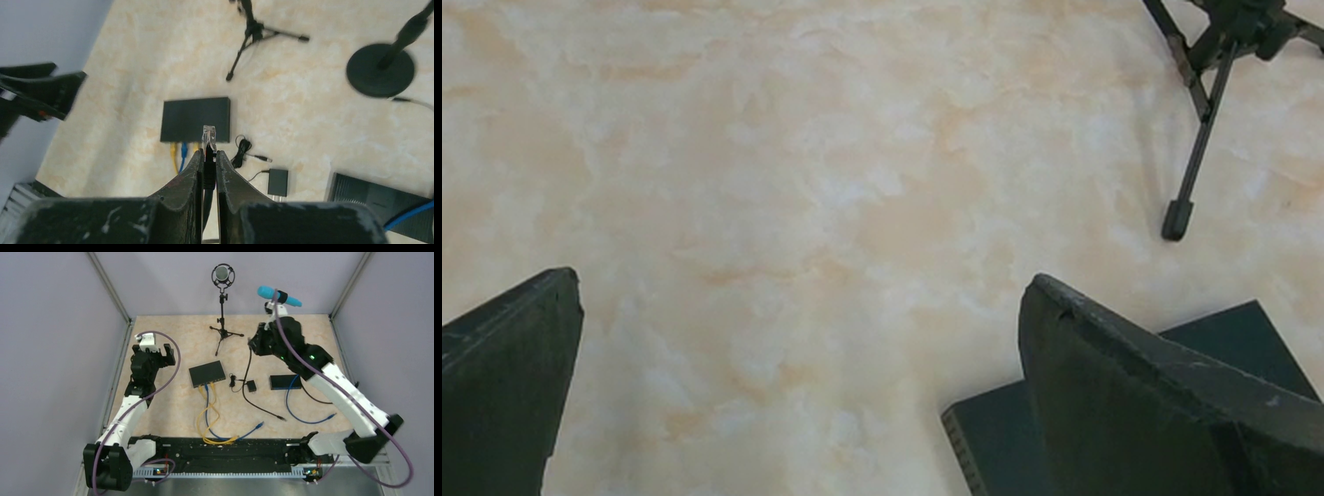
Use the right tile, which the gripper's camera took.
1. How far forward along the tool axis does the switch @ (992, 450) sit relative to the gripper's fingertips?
4.1 centimeters
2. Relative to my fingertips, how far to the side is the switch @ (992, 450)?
right: 8.3 centimeters
